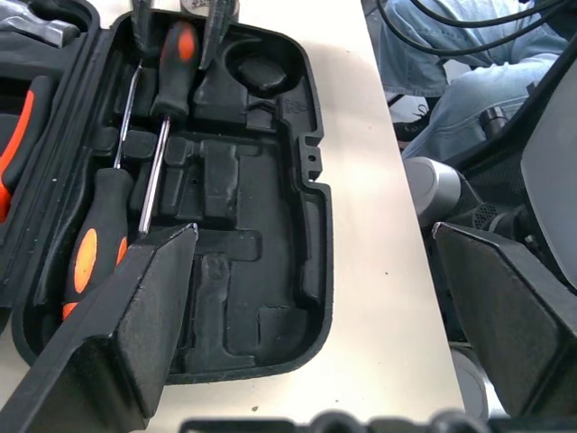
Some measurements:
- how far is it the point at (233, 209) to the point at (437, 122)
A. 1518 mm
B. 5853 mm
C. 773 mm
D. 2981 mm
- C
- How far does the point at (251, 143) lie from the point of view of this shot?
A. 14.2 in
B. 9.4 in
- B
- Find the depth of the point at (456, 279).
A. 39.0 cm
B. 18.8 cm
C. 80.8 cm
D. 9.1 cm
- D
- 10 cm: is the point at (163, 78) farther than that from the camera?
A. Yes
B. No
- A
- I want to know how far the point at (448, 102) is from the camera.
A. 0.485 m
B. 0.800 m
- B
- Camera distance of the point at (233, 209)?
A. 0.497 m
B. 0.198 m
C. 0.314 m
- B
